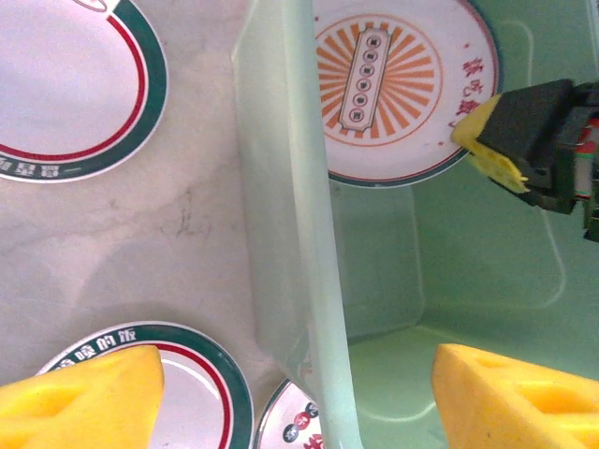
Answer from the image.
the plastic bin at (442, 259) distance from fingertips (inches): 13.2
gripper advance needed to reach the green-rimmed plate at (84, 65) (inches): 10.4
sideways move to the green-rimmed plate at (84, 65) (inches; positive means right): -6.9
